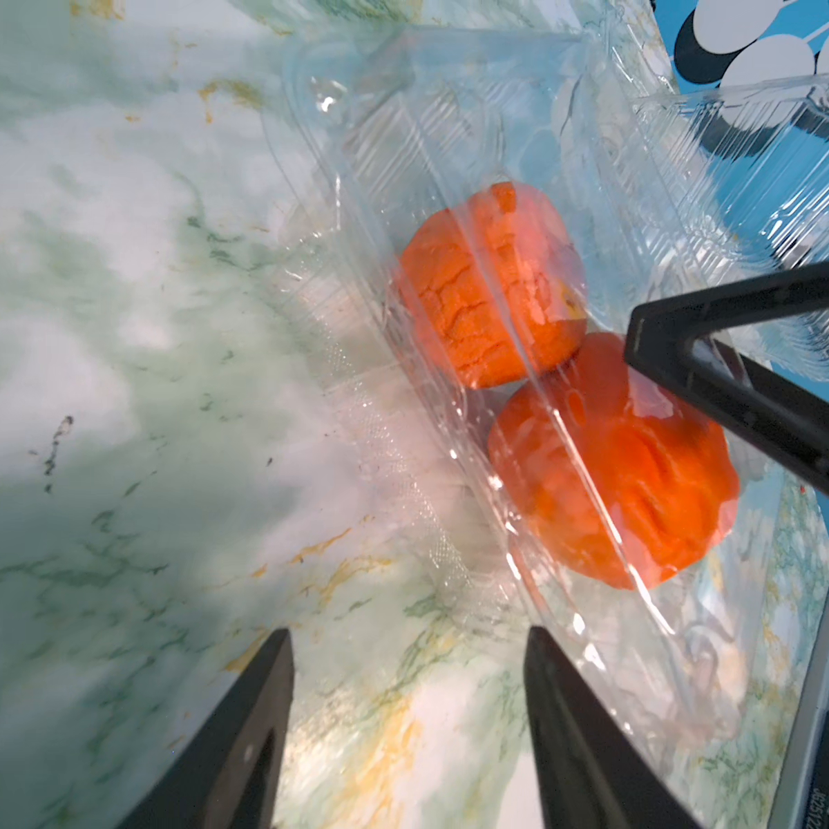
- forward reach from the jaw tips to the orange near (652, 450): 4 centimetres
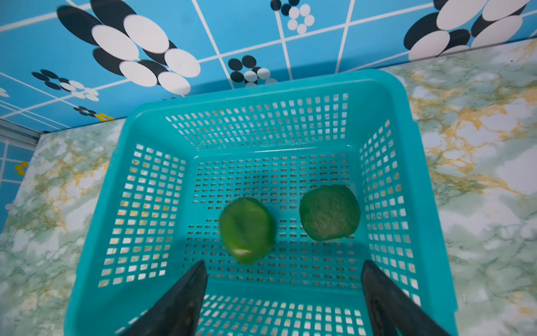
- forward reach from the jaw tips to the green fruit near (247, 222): 11 centimetres
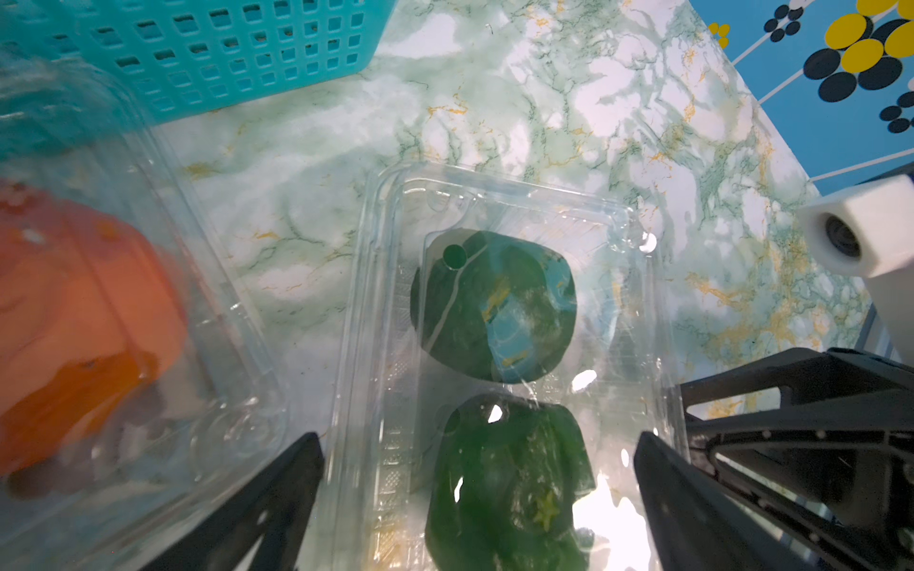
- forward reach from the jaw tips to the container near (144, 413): 3 centimetres
